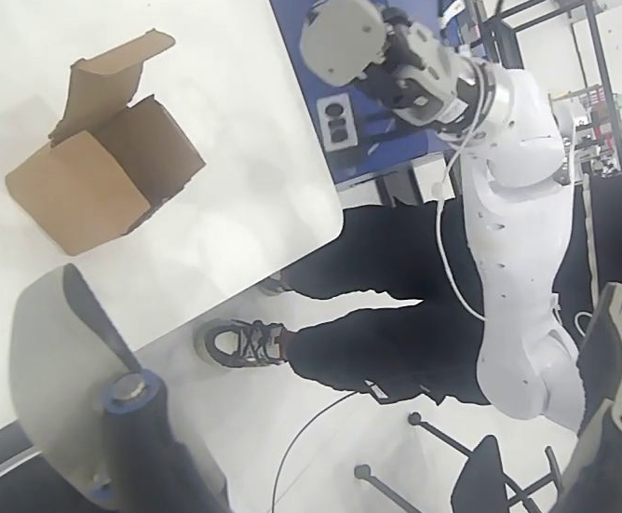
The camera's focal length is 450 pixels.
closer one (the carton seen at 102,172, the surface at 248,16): the carton seen at 102,172
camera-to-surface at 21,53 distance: 42.3 centimetres
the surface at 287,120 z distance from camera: 68.7 centimetres
